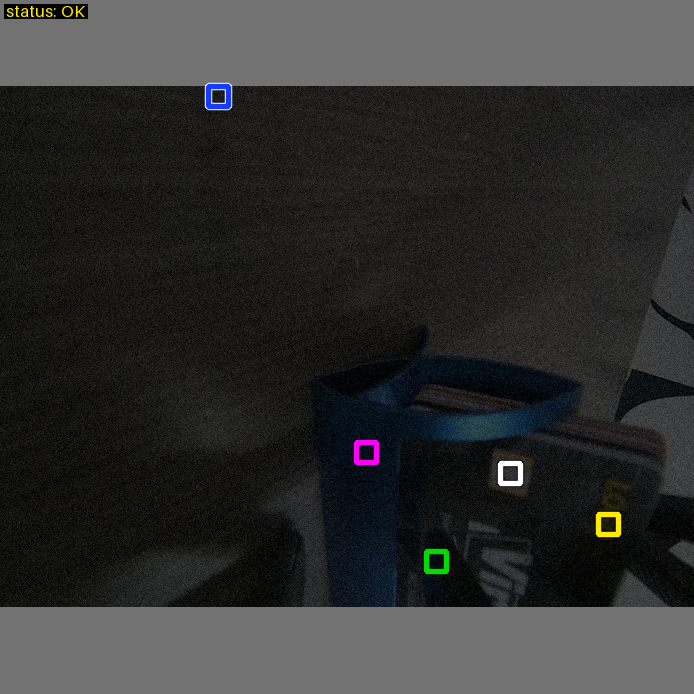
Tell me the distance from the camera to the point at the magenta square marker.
3.2 inches
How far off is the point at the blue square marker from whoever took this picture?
2.2 inches
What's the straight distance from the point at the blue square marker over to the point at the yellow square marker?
4.2 inches
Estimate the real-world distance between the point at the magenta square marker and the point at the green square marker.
1.1 inches
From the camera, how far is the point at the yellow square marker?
3.0 inches
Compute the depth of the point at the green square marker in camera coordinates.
3.2 inches
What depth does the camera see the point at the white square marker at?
3.2 inches
